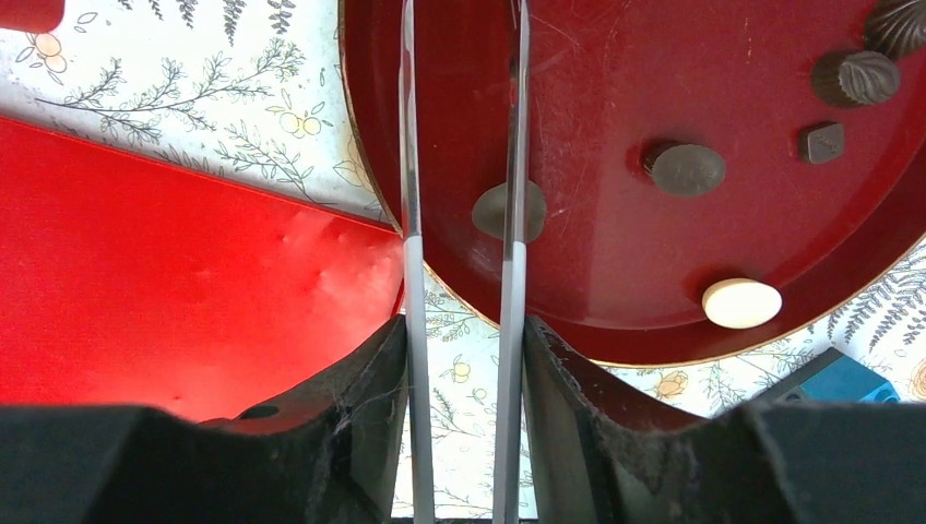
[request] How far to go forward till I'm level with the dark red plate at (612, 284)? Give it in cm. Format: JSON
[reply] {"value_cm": 7.6}
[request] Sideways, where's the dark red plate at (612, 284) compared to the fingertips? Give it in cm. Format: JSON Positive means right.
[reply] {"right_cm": 7.9}
